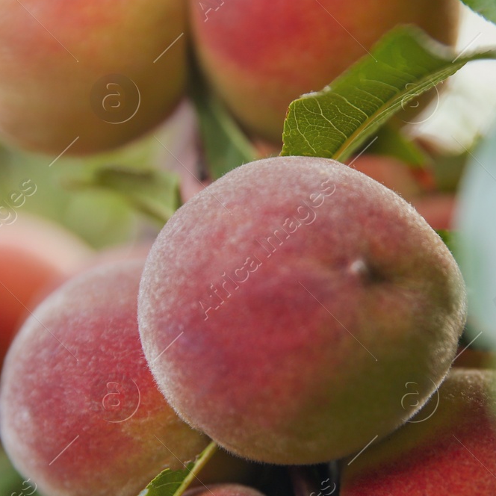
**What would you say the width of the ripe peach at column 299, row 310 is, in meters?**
The ripe peach at column 299, row 310: about 0.069 m.

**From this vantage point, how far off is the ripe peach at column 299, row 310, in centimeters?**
I'd say 23.9 cm.

